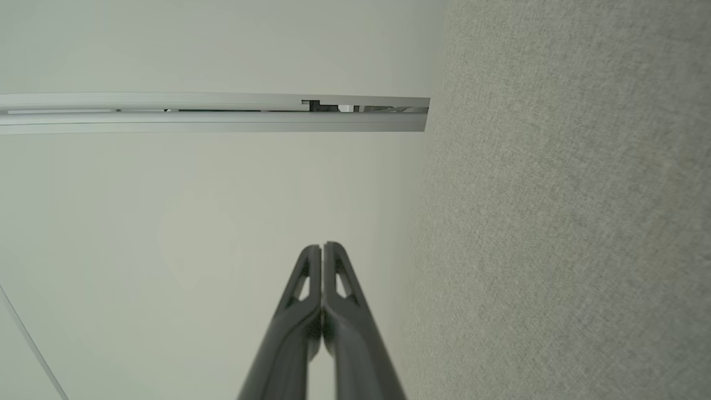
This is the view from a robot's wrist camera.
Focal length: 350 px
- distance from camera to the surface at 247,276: 78 centimetres.
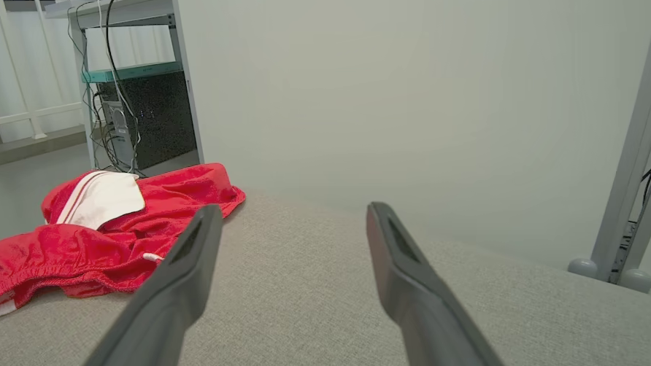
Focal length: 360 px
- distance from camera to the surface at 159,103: 182 centimetres.
